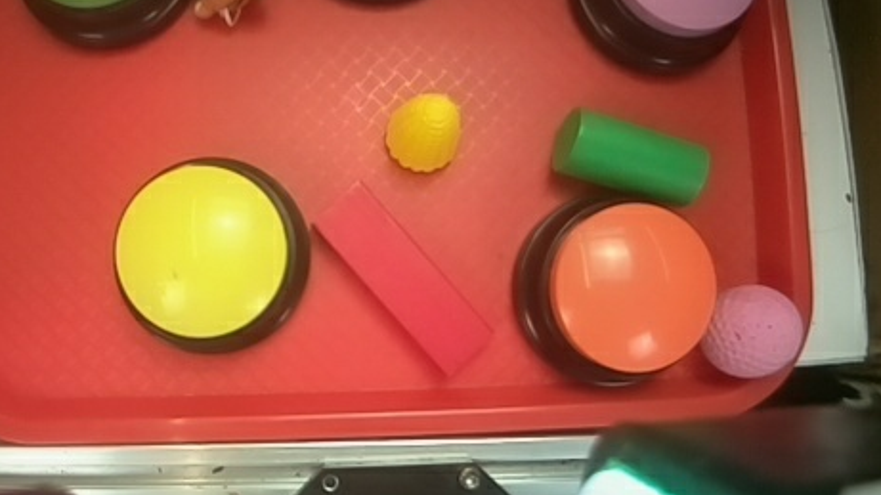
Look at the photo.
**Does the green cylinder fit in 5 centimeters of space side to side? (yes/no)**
yes

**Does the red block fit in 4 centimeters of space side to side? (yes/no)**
yes

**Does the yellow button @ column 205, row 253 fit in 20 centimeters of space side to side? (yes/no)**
yes

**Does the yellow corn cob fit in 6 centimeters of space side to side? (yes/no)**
yes

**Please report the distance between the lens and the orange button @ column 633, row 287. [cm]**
25.7 centimeters

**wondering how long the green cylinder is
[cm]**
6.8 centimeters

